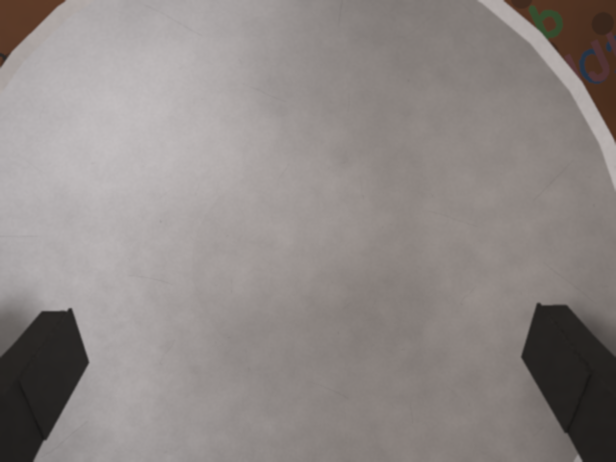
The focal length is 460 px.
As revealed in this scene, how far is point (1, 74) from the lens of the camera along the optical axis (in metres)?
0.094

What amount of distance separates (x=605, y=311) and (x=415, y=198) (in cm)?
5.6

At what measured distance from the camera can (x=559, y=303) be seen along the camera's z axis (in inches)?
4.44

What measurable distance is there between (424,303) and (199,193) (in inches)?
2.99

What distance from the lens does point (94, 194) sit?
0.124 metres

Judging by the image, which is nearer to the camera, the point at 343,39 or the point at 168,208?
the point at 343,39

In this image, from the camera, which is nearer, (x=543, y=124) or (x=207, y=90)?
(x=543, y=124)

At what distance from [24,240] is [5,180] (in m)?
0.016

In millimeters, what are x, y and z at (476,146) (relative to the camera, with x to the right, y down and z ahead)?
(44, -22, 119)

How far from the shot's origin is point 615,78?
0.455ft

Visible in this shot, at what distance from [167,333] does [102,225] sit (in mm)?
38

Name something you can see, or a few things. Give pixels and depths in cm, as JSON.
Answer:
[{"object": "bowl", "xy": [302, 226], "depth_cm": 13.9}]

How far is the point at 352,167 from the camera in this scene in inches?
5.40

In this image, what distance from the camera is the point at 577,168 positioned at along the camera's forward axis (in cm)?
10.2

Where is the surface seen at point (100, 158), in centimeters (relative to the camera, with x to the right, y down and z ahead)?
(-5.5, -1.9, 12.1)

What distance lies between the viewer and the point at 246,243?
14.0 cm

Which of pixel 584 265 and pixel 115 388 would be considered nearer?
pixel 584 265

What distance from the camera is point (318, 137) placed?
0.446ft
